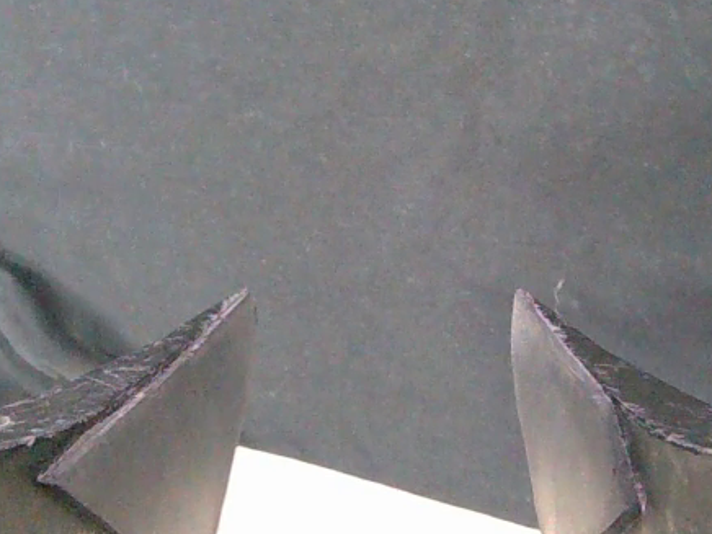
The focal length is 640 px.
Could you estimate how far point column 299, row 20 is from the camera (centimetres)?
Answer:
Approx. 23.8 centimetres.
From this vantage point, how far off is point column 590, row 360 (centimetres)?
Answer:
Approx. 10.0 centimetres.
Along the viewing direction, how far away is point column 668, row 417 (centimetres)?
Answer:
Approx. 7.7 centimetres.
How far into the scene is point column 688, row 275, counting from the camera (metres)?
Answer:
Approx. 0.194 metres.
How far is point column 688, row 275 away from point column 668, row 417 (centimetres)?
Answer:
Approx. 13.6 centimetres.
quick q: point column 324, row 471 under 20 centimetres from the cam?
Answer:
No.
